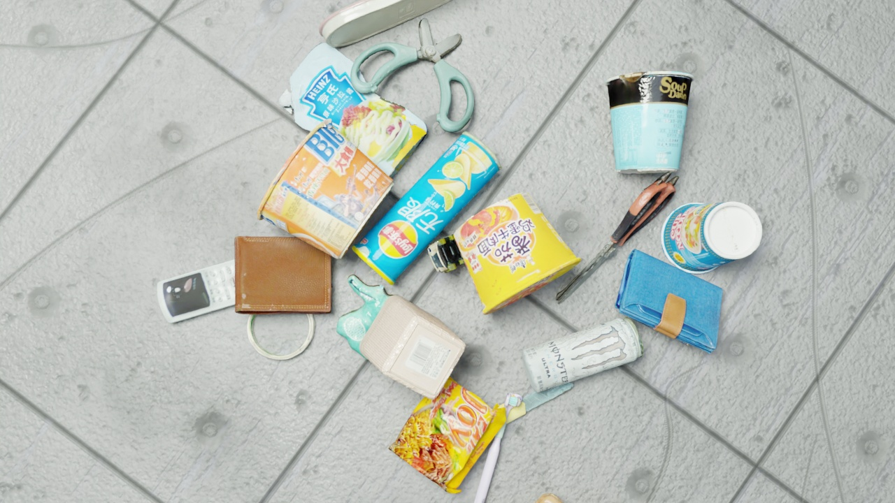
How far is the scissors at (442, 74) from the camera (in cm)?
84.7
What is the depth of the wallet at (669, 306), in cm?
83.1
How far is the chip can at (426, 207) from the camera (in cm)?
82.7
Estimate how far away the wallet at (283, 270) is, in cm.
82.2
